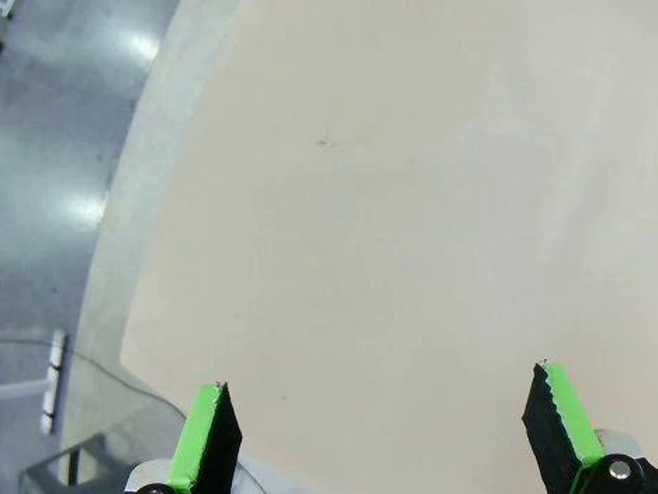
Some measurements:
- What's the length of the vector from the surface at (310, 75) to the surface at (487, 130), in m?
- 0.187 meters.
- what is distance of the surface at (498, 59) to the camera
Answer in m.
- 0.418 meters.
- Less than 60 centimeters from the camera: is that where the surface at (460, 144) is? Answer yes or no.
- Yes.
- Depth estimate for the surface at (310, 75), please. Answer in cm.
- 49.5 centimeters.
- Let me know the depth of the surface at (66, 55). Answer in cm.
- 205.0 centimeters.
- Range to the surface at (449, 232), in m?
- 0.430 meters.
